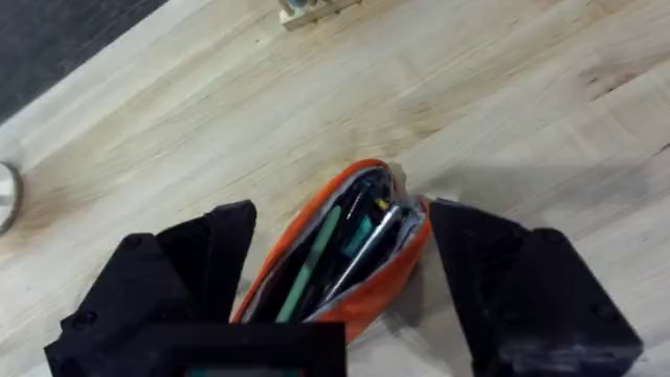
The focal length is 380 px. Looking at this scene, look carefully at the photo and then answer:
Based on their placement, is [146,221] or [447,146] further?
[146,221]

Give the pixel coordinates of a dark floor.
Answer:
(63, 42)

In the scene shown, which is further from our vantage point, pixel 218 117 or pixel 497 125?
pixel 218 117

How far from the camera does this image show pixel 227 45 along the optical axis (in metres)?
0.432

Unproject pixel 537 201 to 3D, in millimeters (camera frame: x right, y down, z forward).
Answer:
(164, 15, 318)

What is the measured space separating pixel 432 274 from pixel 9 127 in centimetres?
57.1

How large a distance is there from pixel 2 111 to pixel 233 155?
1.276 ft

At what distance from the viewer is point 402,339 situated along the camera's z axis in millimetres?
331

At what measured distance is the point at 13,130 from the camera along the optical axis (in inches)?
19.97

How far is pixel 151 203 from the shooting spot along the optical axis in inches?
16.79

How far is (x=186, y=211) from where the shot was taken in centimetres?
41.2

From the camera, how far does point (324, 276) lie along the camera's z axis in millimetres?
311

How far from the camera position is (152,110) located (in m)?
0.447

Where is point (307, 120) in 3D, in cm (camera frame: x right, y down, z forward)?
(-3.3, -6.3, 38.9)

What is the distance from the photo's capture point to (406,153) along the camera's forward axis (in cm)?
35.5

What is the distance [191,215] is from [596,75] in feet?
1.326

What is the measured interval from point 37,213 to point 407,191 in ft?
1.487

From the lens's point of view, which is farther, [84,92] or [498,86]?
[84,92]
